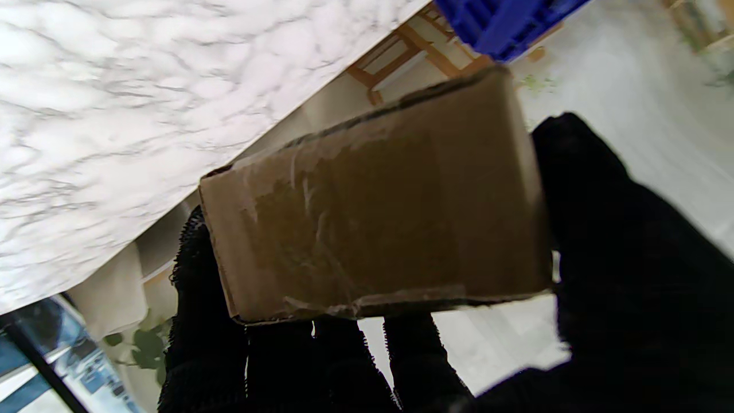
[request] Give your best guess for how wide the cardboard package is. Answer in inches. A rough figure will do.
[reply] approx. 2 inches
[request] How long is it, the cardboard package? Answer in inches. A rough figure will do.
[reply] approx. 3 inches
